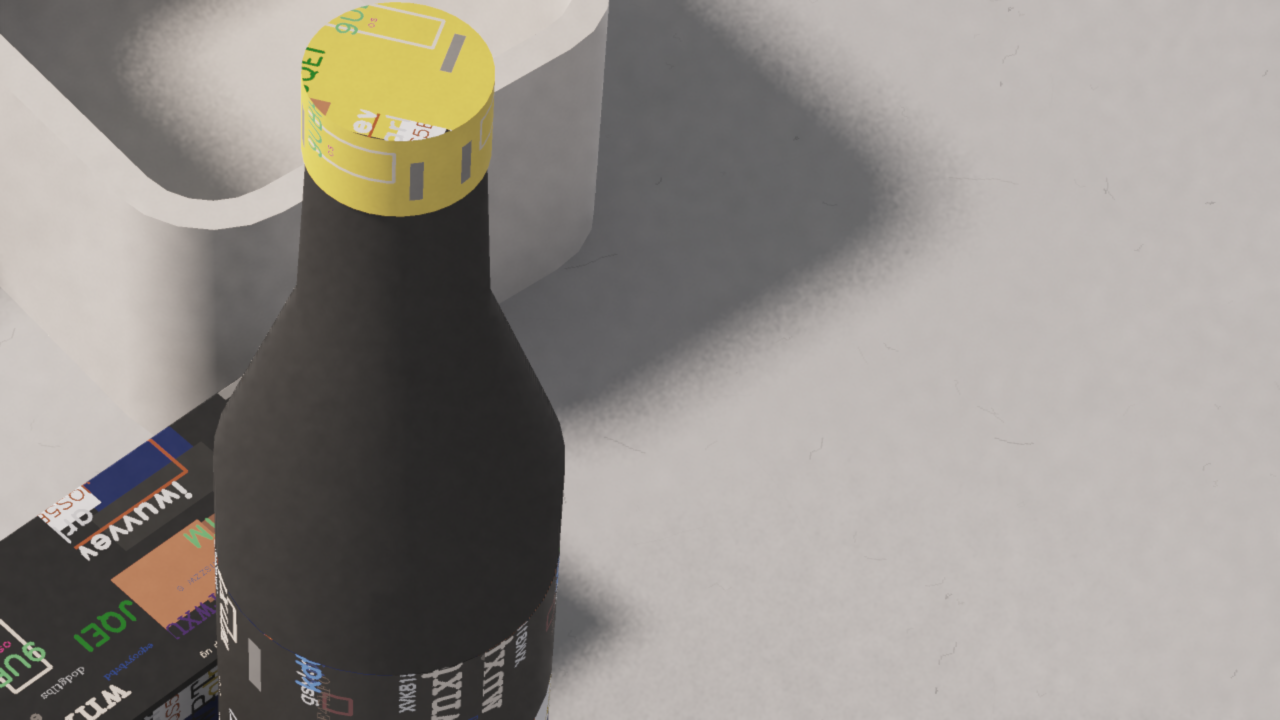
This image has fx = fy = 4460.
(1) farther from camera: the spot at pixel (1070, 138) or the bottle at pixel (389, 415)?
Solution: The spot at pixel (1070, 138)
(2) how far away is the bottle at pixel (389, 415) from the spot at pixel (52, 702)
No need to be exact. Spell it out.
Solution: Fifteen centimetres
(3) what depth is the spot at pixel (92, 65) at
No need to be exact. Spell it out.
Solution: One hundred centimetres
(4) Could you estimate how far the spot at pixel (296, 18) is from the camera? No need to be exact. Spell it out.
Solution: One hundred two centimetres
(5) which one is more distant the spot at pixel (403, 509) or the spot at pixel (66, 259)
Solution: The spot at pixel (66, 259)
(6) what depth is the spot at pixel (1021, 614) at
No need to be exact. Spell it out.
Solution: Ninety-two centimetres
